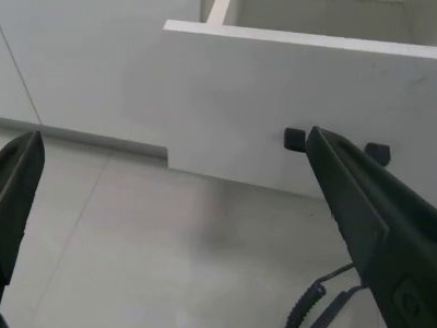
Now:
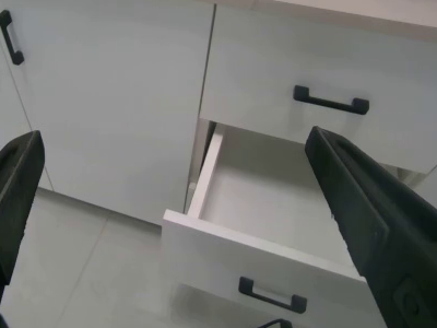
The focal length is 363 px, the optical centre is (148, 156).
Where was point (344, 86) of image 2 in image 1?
out of view
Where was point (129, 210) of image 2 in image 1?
[131, 133]
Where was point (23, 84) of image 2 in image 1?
out of view
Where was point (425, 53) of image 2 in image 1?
out of view
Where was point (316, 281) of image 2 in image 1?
[405, 96]
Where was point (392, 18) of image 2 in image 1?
out of view
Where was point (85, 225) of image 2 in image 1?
[83, 167]
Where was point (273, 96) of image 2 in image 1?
out of view
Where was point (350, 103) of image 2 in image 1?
out of view
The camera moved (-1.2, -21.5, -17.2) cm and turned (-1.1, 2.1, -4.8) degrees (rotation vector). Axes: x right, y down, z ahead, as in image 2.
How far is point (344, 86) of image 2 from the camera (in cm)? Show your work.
Same point in image 1: out of view, so can't triangulate
Depth: about 50.3 cm
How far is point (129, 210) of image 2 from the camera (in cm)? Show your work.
Same point in image 1: (131, 133)
Lens distortion: small
Corrected for the turn = (131, 133) rotated by (1.1, -2.1, 4.8) degrees = (120, 124)
Shift in y = 124 - 210 = -86 px
Pixels from centre = 124 - 156 = -32 px
Depth = (focal length * move down - pixels from centre * move ahead) / shift = (363 * (-21.5) - (-32) * (-17.2)) / (-86) = (-7804.5 - 550.4) / (-86) = -8354.9 / (-86) = 97.1 cm
